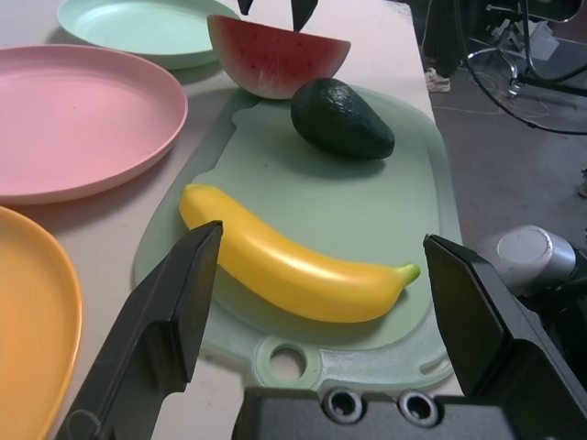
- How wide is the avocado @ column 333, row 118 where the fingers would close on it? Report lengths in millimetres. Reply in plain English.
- A gripper closing on the avocado @ column 333, row 118 needs an opening of about 52 millimetres.
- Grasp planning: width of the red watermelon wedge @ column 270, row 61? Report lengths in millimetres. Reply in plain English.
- Measured across, the red watermelon wedge @ column 270, row 61 comes to 63 millimetres.
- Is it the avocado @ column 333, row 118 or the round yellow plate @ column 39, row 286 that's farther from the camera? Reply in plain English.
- Comparing how far the avocado @ column 333, row 118 and the round yellow plate @ column 39, row 286 are from the camera, the farther is the avocado.
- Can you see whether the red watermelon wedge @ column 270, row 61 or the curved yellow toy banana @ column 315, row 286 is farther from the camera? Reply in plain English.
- Between the red watermelon wedge @ column 270, row 61 and the curved yellow toy banana @ column 315, row 286, the one lying at greater depth is the red watermelon wedge.
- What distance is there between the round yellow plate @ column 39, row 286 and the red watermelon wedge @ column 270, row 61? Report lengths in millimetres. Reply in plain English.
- Between the round yellow plate @ column 39, row 286 and the red watermelon wedge @ column 270, row 61, the distance is 241 millimetres.
